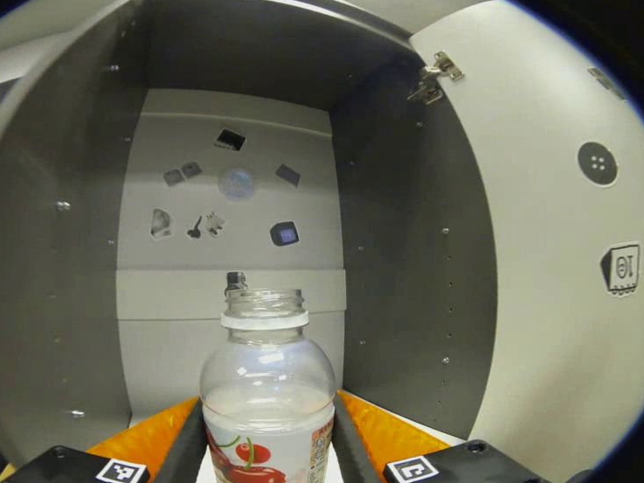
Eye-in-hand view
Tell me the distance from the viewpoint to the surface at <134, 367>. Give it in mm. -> Along the camera's viewing axis, the surface at <134, 367> is 269 millimetres out.
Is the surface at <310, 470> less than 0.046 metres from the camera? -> No.
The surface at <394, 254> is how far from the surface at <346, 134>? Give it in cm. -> distance from the surface at <346, 134> to the surface at <394, 254> is roughly 27.9 centimetres
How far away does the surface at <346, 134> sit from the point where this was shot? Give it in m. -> In camera coordinates, the surface at <346, 134> has a depth of 0.492 metres.
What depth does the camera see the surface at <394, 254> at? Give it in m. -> Seen from the camera, the surface at <394, 254> lies at a depth of 0.370 metres.
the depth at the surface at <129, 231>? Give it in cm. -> In this image, the depth of the surface at <129, 231> is roughly 31.9 centimetres.
